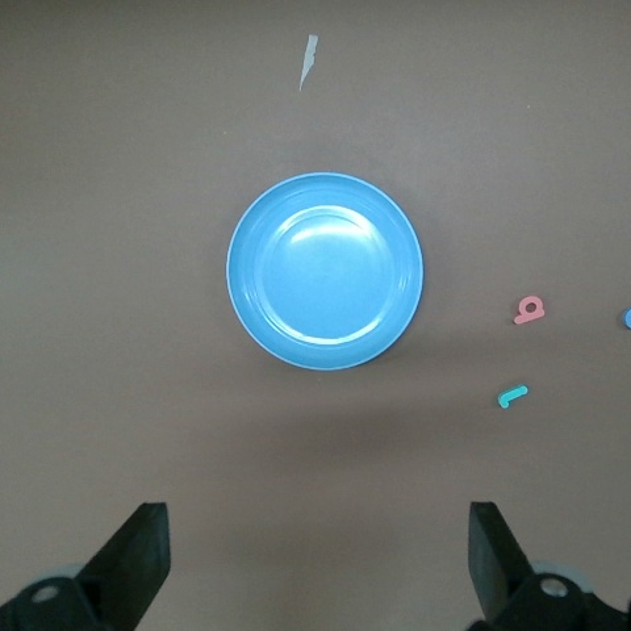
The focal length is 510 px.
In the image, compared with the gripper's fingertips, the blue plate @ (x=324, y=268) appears higher.
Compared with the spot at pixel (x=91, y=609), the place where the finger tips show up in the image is higher.
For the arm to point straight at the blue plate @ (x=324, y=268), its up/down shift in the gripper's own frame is 8 centimeters up.
